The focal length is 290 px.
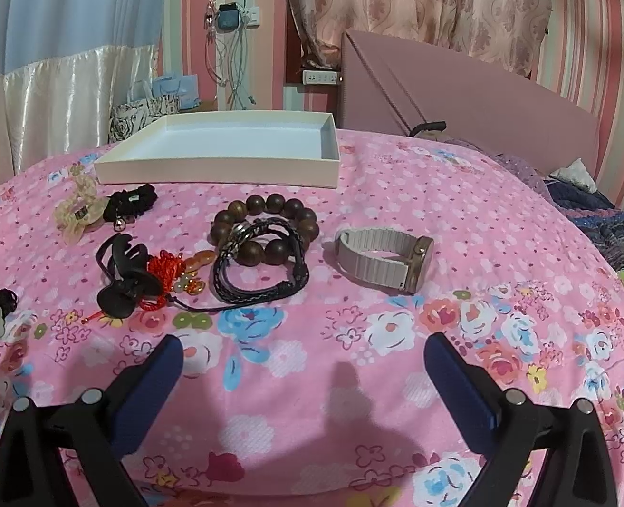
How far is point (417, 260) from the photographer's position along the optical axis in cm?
18.7

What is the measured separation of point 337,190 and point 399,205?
0.242 feet

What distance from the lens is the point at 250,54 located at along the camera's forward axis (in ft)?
3.219

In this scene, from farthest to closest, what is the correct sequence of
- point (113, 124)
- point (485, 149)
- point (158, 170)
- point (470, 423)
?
point (485, 149) > point (113, 124) > point (158, 170) > point (470, 423)

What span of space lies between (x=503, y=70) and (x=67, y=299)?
1.731 meters

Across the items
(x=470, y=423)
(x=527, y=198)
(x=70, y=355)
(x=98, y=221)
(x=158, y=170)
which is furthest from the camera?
(x=527, y=198)

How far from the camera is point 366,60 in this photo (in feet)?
3.167

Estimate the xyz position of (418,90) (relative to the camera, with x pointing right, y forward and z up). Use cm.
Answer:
(45.5, 103.8, 68.4)

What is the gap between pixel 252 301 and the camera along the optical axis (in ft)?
0.621

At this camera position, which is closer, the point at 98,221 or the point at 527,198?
the point at 98,221

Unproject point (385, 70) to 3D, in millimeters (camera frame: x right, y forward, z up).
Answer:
(304, 991, 736)

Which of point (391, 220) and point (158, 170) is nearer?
point (391, 220)

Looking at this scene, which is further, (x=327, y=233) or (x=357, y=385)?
(x=327, y=233)

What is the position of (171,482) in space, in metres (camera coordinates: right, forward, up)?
(-0.063, 0.092, -0.105)

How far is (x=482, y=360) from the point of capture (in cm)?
15.4

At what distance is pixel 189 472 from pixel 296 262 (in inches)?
5.97

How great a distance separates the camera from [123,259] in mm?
156

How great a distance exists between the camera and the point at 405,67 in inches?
39.10

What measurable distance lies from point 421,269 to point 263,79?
46.14 inches

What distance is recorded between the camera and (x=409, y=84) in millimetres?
1027

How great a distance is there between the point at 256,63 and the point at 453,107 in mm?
874

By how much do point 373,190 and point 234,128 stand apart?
1.040ft

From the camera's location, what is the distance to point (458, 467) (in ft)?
0.333
